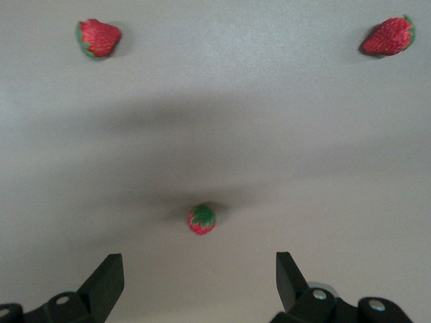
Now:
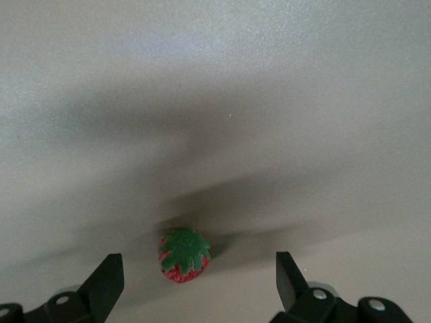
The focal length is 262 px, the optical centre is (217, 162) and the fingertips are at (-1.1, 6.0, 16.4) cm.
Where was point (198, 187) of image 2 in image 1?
[215, 182]
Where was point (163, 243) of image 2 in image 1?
[192, 212]
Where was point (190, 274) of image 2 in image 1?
[206, 230]
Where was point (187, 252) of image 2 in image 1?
[205, 217]
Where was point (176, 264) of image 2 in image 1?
[199, 222]
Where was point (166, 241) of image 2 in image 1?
[193, 211]
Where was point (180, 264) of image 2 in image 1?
[201, 223]
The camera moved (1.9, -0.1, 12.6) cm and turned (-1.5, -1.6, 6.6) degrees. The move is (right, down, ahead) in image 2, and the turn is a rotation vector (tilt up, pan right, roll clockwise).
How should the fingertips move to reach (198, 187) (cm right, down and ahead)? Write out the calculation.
Same point in image 1: (215, 182)
Lens distortion: small
With the camera's turn undone = (215, 182) rotated by (1.5, 1.6, -6.6) degrees = (224, 175)
Disparity in x = 224 - 198 = 26 px
Pixels from centre = 224 - 217 = 7 px
Depth = (focal length · move right - pixels from centre · move ahead) / disparity = (262 · 1.9 - 7 · 12.6) / 26 = (497.8 - 88.2) / 26 = 409.6 / 26 = 15.8 cm
Right of the camera = (x - centre x) · depth / focal length = (198 - 217) · 15.8 / 262 = -1.1 cm
Down from the camera = (y - centre y) · depth / focal length = (187 - 162) · 15.8 / 262 = 1.5 cm
From the fingertips = (right, down, depth) - fingertips = (-1.1, 1.5, 15.8) - (-1.1, 6.0, 16.4) = (0.0, -4.5, -0.6) cm
Would closing now pinch that exact spot? no
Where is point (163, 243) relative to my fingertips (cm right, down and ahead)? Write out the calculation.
Same point in image 1: (192, 212)
Lens distortion: small
With the camera's turn undone = (192, 212) rotated by (1.5, 1.6, -6.6) degrees = (205, 207)
Disparity in x = 205 - 163 = 42 px
Pixels from centre = 205 - 217 = -12 px
Depth = (focal length · move right - pixels from centre · move ahead) / disparity = (262 · 1.9 - (-12) · 12.6) / 42 = (497.8 - (-151.2)) / 42 = 649 / 42 = 15.5 cm
Right of the camera = (x - centre x) · depth / focal length = (163 - 217) · 15.5 / 262 = -3.2 cm
Down from the camera = (y - centre y) · depth / focal length = (243 - 162) · 15.5 / 262 = 4.8 cm
From the fingertips = (right, down, depth) - fingertips = (-3.2, 4.8, 15.5) - (-1.1, 6.0, 16.4) = (-2.1, -1.2, -0.9) cm
Would closing now pinch that exact spot? maybe
